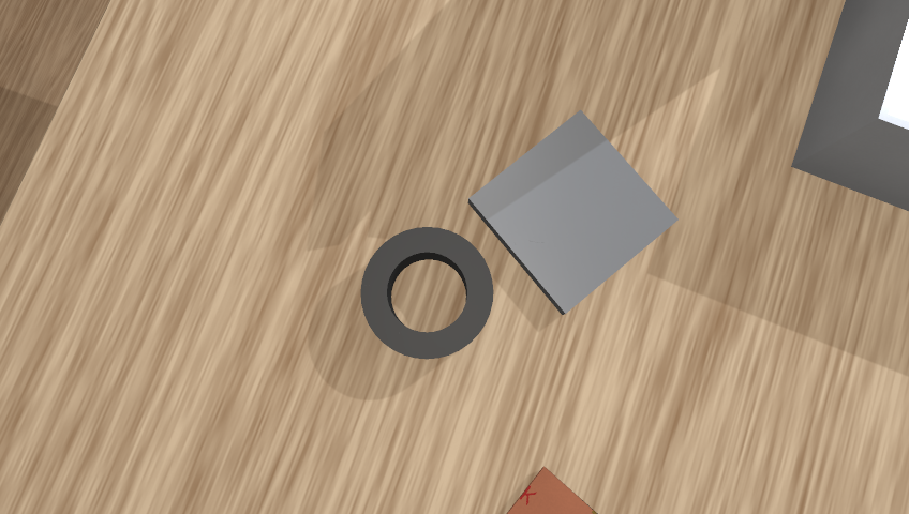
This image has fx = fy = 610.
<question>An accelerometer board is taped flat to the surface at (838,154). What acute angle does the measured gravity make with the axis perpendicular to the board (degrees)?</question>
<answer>90</answer>
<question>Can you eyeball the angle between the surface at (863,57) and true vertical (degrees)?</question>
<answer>0</answer>
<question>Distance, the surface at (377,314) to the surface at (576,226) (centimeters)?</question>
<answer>9</answer>
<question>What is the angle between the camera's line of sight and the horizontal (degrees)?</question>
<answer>81</answer>
